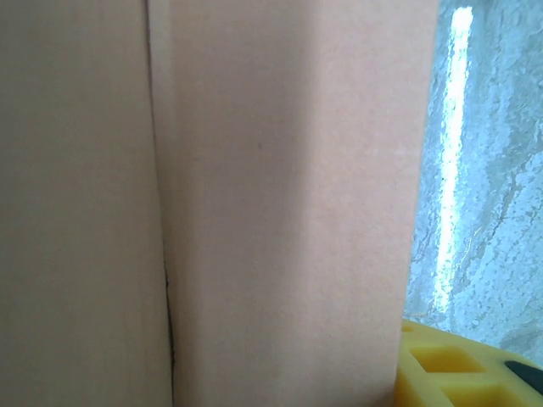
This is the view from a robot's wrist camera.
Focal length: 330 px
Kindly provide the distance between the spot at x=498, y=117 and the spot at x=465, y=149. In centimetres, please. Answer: Close to 2.0 centimetres.
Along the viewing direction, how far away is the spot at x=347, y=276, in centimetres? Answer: The depth is 5.4 centimetres.
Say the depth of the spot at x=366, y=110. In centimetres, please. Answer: Estimated at 4.8 centimetres.
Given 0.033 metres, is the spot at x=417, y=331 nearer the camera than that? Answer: No
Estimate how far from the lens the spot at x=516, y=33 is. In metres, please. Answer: Depth: 0.141 metres.
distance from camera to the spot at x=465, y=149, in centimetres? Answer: Approximately 15.0 centimetres.
